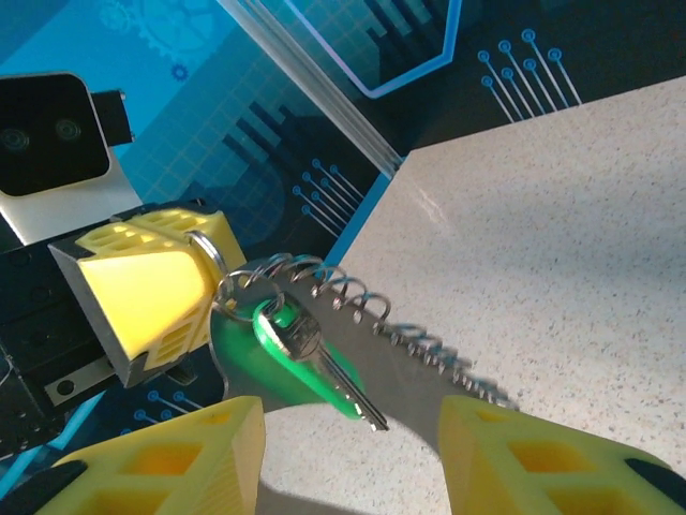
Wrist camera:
Relative to the camera, is the spot at (269, 394) nearer than the spot at (518, 115)?
=> Yes
what depth is the spot at (552, 35) at
A rough figure will do. Say it as you would aloud.
=> Fifty-three centimetres
The spot at (449, 323) — depth? A rough figure will do. Say it as you would aloud.
=> Fifty-one centimetres
Depth to the spot at (274, 348), please. A rough figure will do. Say it as you would aloud.
=> Thirteen centimetres
how far the spot at (269, 394) from the spot at (644, 205)
A rough figure will do. Say it as you would aloud.
=> Forty-four centimetres
